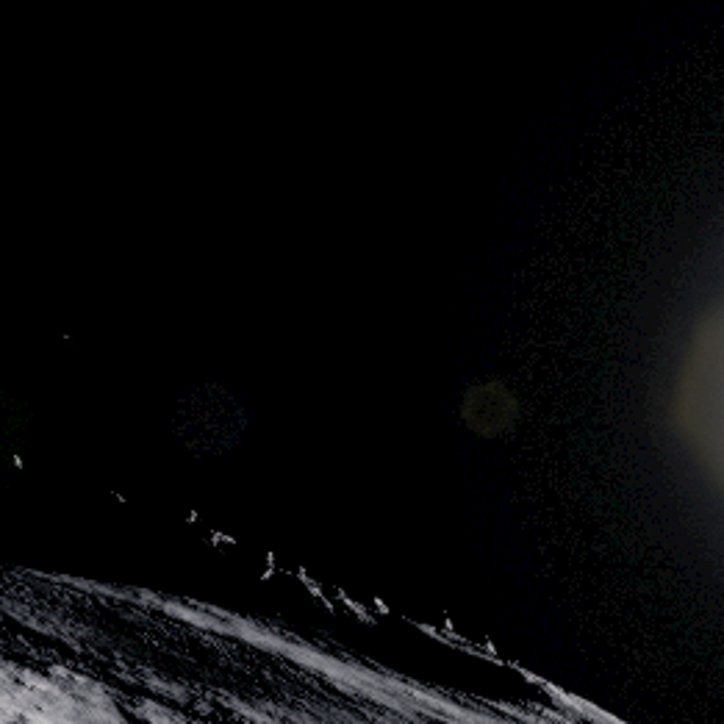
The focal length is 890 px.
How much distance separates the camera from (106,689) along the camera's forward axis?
27.0m

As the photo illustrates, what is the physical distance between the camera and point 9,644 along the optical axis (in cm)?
3035

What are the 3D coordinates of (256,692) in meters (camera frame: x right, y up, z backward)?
(-4.30, -13.91, -35.43)

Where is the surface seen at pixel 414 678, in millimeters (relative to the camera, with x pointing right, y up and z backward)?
(3710, -22842, -60647)

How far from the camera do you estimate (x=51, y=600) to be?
4029cm

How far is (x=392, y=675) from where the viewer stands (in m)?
57.5

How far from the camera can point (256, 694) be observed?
3497cm

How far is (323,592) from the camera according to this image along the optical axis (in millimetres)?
76063

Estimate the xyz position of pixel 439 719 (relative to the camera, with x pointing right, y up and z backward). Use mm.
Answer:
(4029, -19012, -44622)

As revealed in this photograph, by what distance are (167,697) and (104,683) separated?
2254 millimetres

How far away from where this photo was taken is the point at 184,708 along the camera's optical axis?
27784 mm

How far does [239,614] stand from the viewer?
59.5 m

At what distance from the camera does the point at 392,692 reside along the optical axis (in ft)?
159
